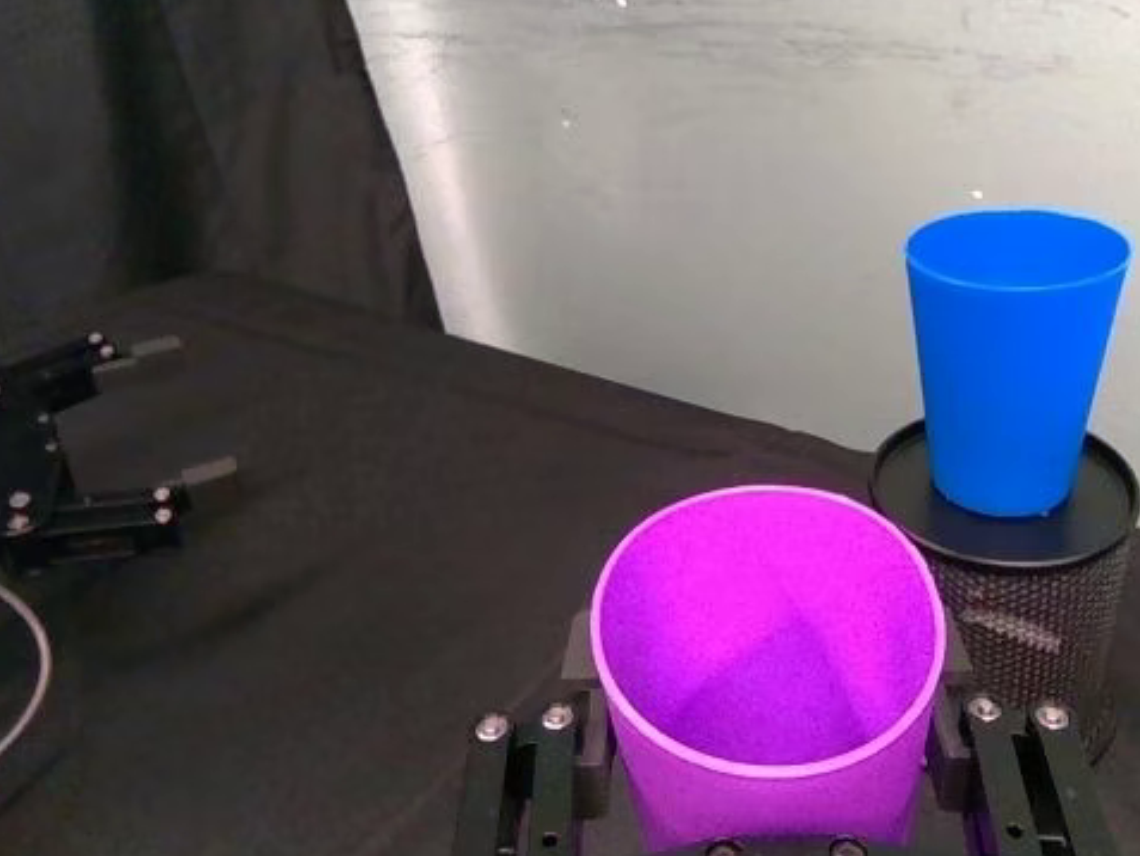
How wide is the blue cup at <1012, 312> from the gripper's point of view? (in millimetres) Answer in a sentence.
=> In reality, the blue cup at <1012, 312> is 50 mm wide.
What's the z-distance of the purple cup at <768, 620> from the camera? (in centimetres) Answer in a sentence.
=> From the viewpoint of this photo, the purple cup at <768, 620> is 16.3 cm away.
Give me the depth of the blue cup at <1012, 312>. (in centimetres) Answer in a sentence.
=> The blue cup at <1012, 312> is at a depth of 25.1 cm.
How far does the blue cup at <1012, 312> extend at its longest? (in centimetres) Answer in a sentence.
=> The object referred to as the blue cup at <1012, 312> is roughly 9.5 cm long.
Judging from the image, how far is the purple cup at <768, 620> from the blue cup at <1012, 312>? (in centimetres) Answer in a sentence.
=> The segment joining the purple cup at <768, 620> and the blue cup at <1012, 312> has a length of 12.6 cm.
